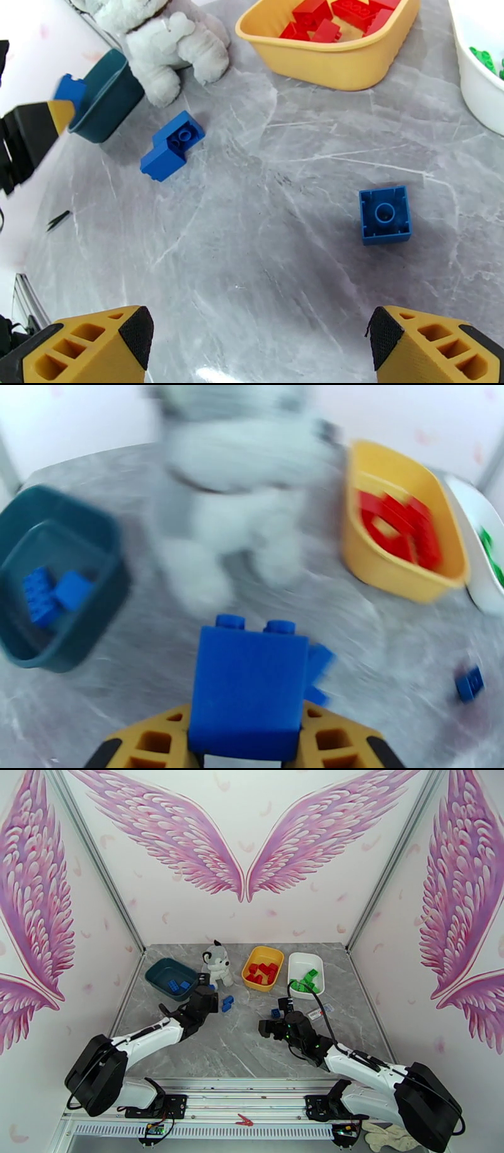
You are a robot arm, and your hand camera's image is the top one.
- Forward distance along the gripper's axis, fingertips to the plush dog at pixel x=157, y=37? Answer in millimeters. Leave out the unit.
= 246
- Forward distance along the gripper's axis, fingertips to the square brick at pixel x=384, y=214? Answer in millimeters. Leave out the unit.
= 75
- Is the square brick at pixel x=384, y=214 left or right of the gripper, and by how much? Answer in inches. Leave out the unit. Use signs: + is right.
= +3.1
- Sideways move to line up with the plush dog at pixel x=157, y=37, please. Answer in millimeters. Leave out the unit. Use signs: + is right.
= -120
